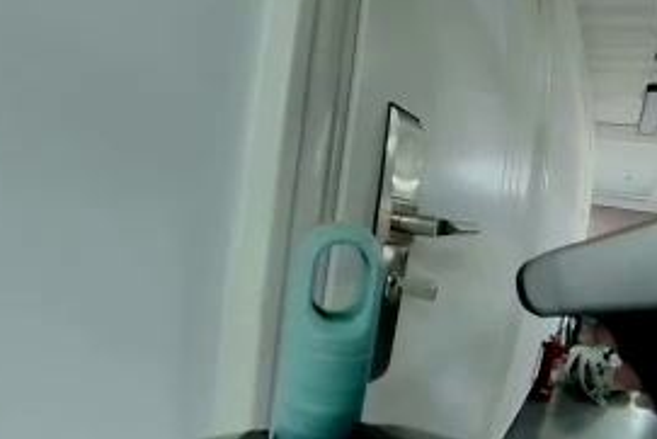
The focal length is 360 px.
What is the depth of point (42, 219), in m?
0.164
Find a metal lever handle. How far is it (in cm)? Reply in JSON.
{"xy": [406, 224], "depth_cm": 39.0}
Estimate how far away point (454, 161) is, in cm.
53.1
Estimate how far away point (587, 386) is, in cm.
217.8
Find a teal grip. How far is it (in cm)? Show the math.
Position in the image: (326, 348)
Edges: (279, 389), (363, 398)
Apparent span = sqrt((363 - 279)^2 + (398 - 389)^2) = 84 px
True span: about 2.3 cm
Depth = focal length * true span / apparent span = 360 * 2.3 / 84 = 9.9 cm
